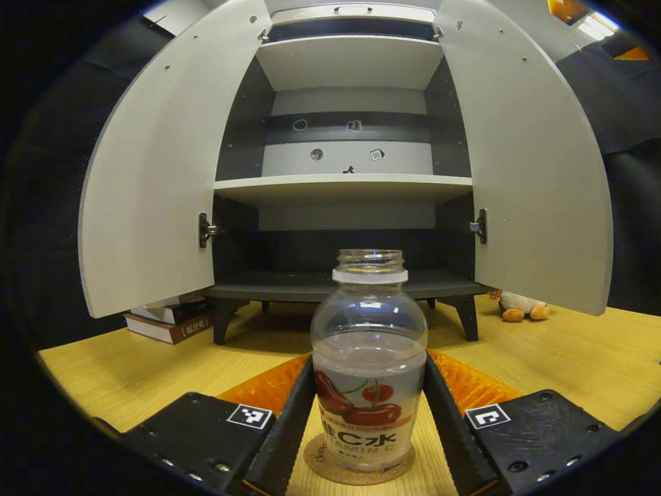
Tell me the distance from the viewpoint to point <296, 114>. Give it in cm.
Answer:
62.8 cm
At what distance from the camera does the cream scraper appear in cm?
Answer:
can't see any cream scraper
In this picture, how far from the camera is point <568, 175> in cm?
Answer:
14.2 cm
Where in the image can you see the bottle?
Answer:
<369, 364>
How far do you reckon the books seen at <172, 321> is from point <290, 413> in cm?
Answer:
44.5 cm
